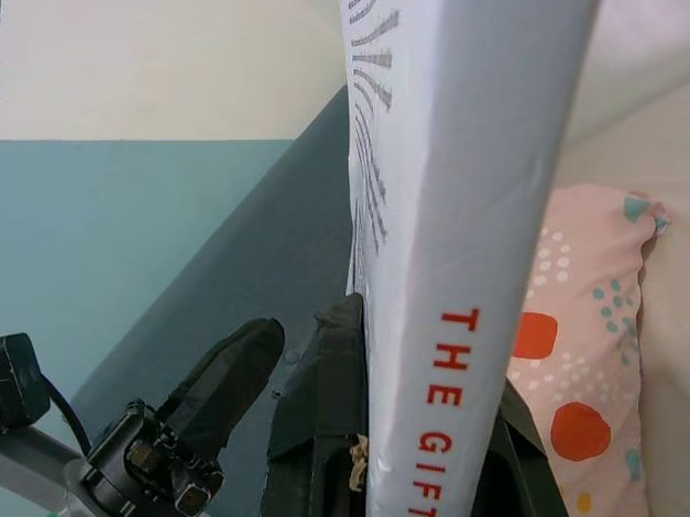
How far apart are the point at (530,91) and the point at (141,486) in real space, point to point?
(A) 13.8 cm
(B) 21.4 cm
B
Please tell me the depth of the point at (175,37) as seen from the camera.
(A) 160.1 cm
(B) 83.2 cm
B
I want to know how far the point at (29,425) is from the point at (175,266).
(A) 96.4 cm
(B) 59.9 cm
B
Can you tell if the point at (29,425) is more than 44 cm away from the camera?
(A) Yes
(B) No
B
